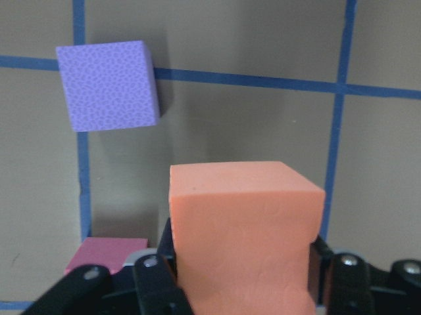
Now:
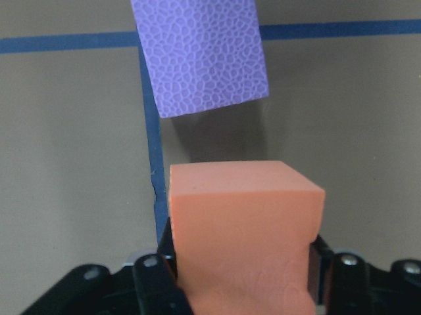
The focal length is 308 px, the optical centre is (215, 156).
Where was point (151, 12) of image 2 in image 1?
[70, 58]
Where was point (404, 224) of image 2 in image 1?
hidden
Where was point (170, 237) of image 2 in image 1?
on the gripper
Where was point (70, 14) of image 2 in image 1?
[24, 41]
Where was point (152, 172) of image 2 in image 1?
[79, 171]
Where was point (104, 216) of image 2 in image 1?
[36, 202]
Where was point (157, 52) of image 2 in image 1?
[73, 85]
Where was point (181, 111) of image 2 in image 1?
[89, 129]
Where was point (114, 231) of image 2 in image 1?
[44, 215]
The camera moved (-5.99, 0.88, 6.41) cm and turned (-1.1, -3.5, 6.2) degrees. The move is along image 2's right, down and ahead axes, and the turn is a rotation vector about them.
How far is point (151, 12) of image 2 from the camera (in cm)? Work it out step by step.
Match in image 1: (70, 58)
Lens distortion: small
With the camera's turn undone = (70, 58) rotated by (1.1, 3.5, -6.2) degrees = (82, 69)
Parallax in x = 82 - 151 = -69 px
Pixels from centre = 82 - 215 = -133 px
Depth = (focal length * move right - pixels from centre * move ahead) / parallax = (308 * (-5.99) - (-133) * 6.41) / (-69) = (-1844.92 - (-852.53)) / (-69) = -992.39 / (-69) = 14.4 cm
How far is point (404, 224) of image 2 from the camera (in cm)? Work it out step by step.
Match in image 1: hidden, so can't triangulate
Depth ≈ 25.6 cm
